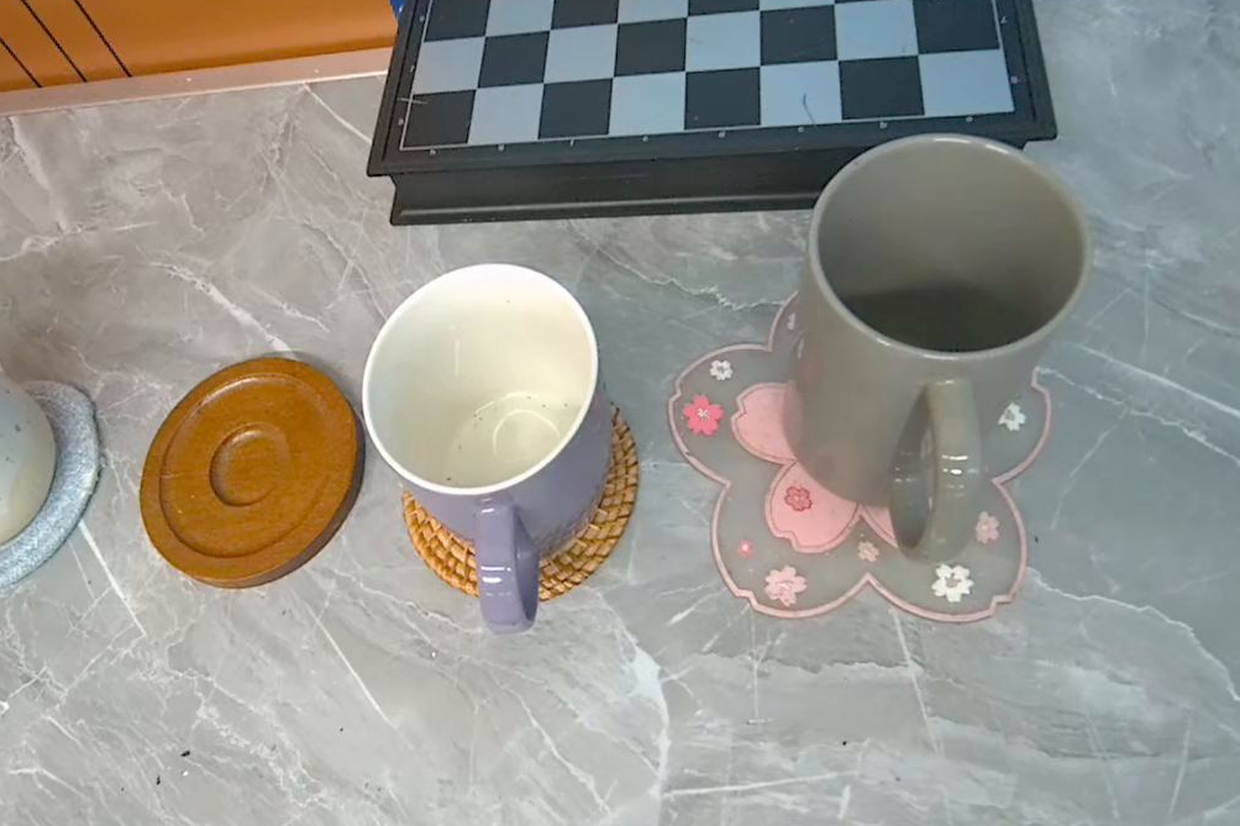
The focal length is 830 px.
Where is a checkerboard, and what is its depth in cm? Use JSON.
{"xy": [820, 30], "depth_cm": 40.4}
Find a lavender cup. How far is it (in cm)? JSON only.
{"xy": [482, 369], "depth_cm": 35.4}
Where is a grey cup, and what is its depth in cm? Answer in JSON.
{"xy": [944, 277], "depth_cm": 31.1}
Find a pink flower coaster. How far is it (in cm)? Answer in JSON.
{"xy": [803, 545], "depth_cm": 34.1}
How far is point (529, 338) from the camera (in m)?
0.336
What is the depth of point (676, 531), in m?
0.357
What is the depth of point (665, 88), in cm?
40.8
